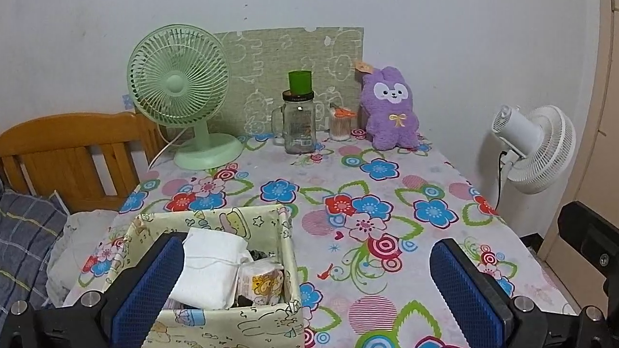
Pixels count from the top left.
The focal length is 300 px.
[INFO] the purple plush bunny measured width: 124 mm
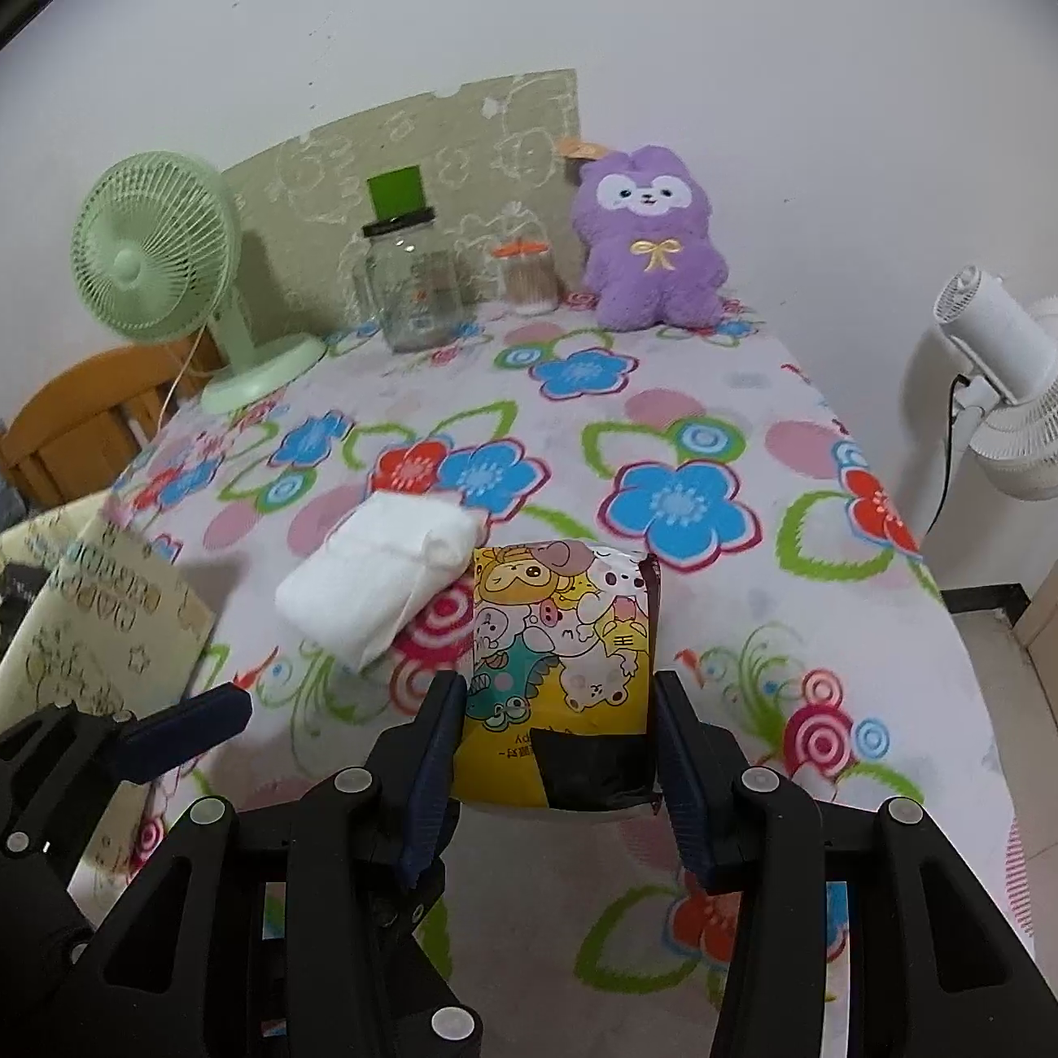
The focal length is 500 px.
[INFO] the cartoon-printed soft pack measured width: 42 mm
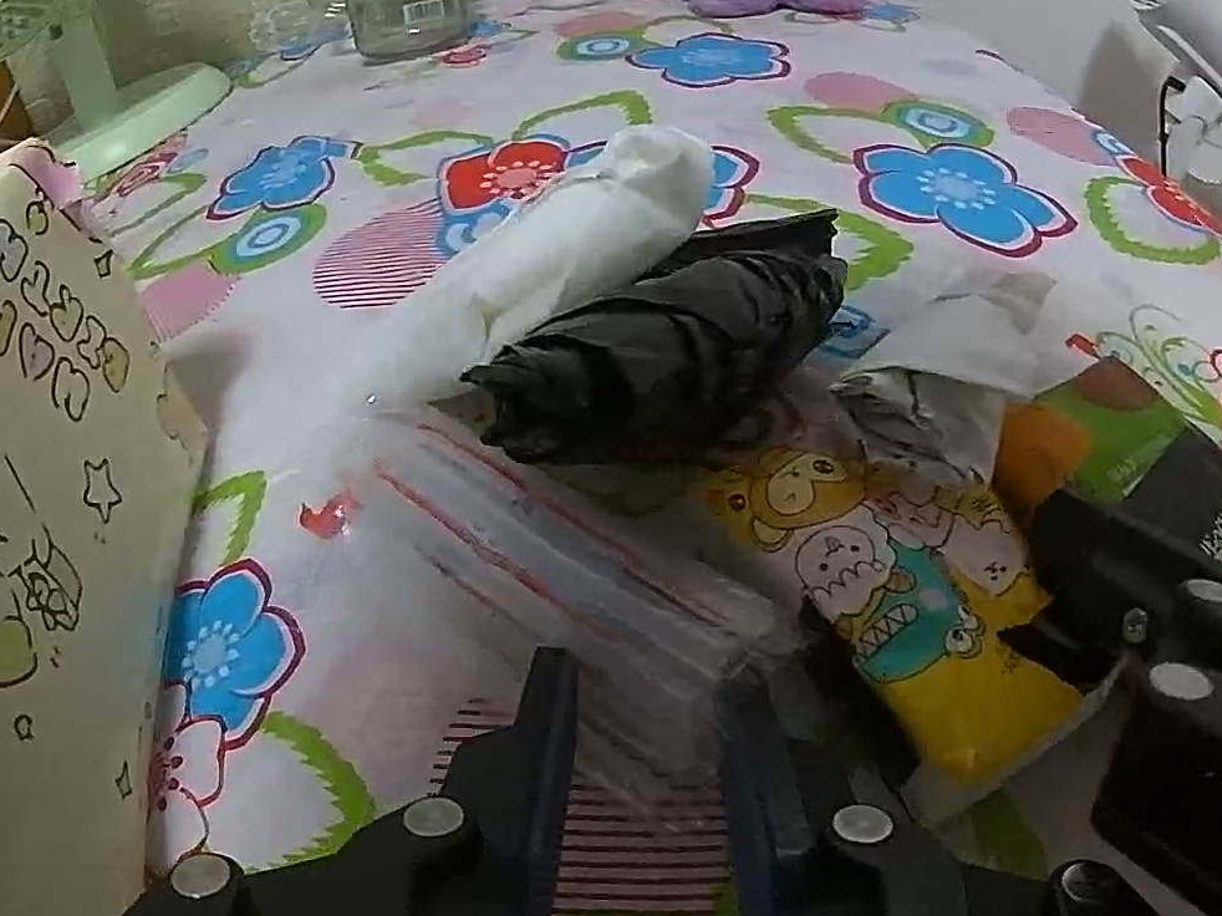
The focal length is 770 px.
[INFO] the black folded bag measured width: 34 mm
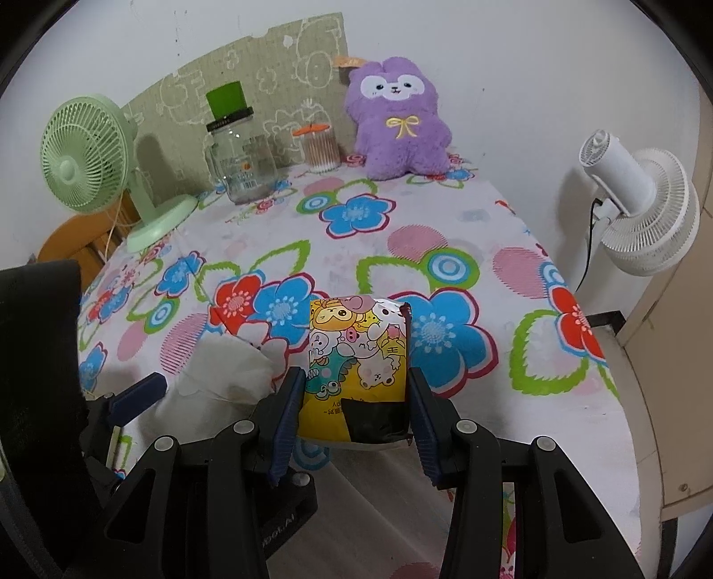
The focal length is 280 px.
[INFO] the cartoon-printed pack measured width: 42 mm
